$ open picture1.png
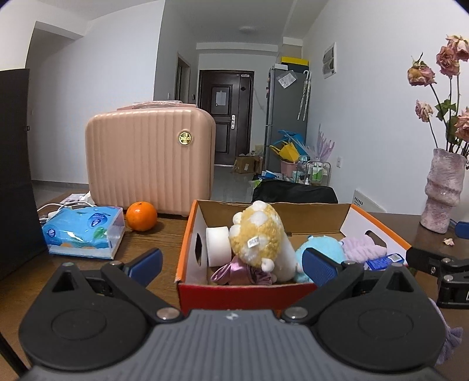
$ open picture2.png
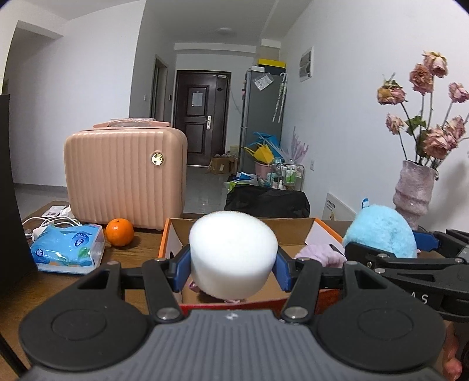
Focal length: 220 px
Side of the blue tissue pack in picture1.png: left.
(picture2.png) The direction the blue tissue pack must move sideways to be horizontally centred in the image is right.
